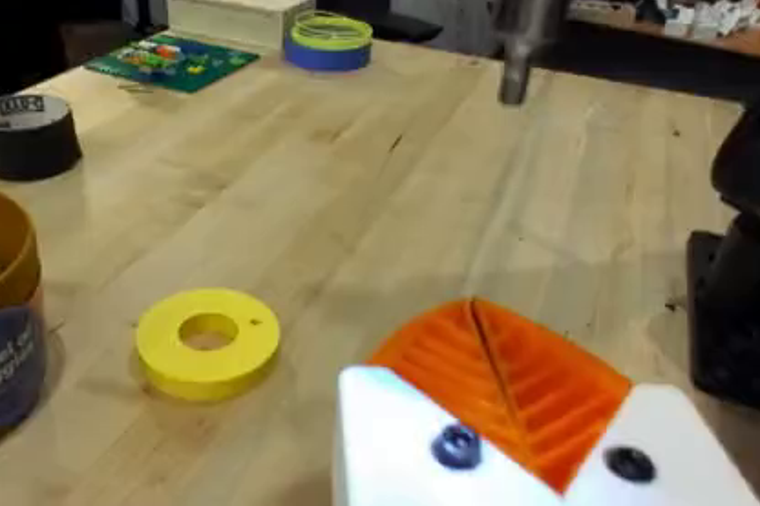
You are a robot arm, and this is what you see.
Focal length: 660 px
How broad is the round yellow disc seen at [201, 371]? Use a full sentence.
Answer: Measured across, the round yellow disc seen at [201, 371] comes to 8.3 cm.
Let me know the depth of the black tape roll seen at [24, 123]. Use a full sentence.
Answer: The estimated depth of the black tape roll seen at [24, 123] from the camera is 58.7 cm.
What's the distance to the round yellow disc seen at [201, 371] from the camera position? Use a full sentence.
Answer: From the lens, the round yellow disc seen at [201, 371] is about 38.4 cm away.
